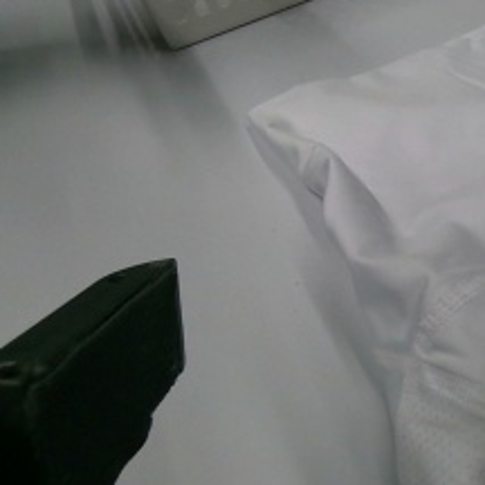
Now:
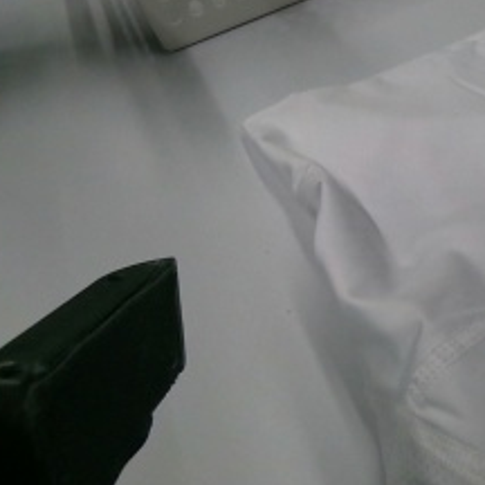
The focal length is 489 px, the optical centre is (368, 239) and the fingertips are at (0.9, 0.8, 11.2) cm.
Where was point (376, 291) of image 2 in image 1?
[384, 253]
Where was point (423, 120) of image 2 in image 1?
[422, 108]
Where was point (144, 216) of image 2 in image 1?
[151, 201]
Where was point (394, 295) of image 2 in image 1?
[401, 256]
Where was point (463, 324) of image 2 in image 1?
[467, 277]
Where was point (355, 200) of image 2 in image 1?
[359, 181]
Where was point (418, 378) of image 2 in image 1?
[426, 325]
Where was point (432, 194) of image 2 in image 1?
[432, 174]
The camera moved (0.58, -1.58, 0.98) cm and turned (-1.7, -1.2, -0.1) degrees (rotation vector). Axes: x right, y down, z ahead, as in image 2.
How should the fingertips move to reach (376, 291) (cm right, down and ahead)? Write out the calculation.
Match in image 1: (384, 253)
Lens distortion: small
Corrected for the turn = (384, 253) rotated by (1.7, 1.2, 0.1) degrees = (394, 239)
Shift in y = 239 - 291 = -52 px
Pixels from centre = 239 - 239 = 0 px
Depth = (focal length * move down - pixels from centre * move ahead) / shift = (489 * (-1.58) - 0 * 0.98) / (-52) = (-772.62 - 0) / (-52) = -772.62 / (-52) = 14.9 cm
Right of the camera = (x - centre x) * depth / focal length = (376 - 368) * 14.9 / 489 = 0.2 cm
Down from the camera = (y - centre y) * depth / focal length = (291 - 239) * 14.9 / 489 = 1.6 cm
Offset = (right, down, depth) - fingertips = (0.2, 1.6, 14.9) - (0.9, 0.8, 11.2) = (-0.7, 0.8, 3.7) cm
Would the fingertips close on that exact spot? no
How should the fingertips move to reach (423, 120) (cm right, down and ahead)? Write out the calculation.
Match in image 1: (422, 108)
Lens distortion: small
Corrected for the turn = (422, 108) rotated by (1.7, 1.2, 0.1) degrees = (433, 92)
Shift in y = 92 - 120 = -28 px
Pixels from centre = 92 - 239 = -147 px
Depth = (focal length * move down - pixels from centre * move ahead) / shift = (489 * (-1.58) - (-147) * 0.98) / (-28) = (-772.62 - (-144.06)) / (-28) = -628.56 / (-28) = 22.4 cm
Right of the camera = (x - centre x) * depth / focal length = (423 - 368) * 22.4 / 489 = 2.5 cm
Down from the camera = (y - centre y) * depth / focal length = (120 - 239) * 22.4 / 489 = -5.5 cm
Offset = (right, down, depth) - fingertips = (2.5, -5.5, 22.4) - (0.9, 0.8, 11.2) = (1.6, -6.3, 11.2) cm
Would the fingertips close on that exact spot? no
